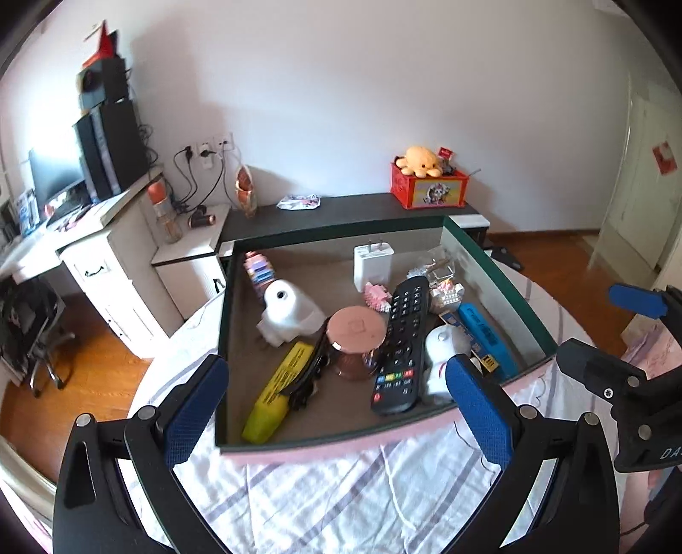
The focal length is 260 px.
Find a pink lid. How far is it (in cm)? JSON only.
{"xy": [356, 335], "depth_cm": 19.7}
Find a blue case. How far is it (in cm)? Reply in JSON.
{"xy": [488, 337], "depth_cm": 22.6}
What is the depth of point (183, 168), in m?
0.99
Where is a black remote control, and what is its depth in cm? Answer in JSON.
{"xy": [399, 345], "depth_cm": 22.2}
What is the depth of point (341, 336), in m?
0.20
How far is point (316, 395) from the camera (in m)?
0.21
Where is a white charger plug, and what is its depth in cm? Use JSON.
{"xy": [373, 266], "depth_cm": 27.9}
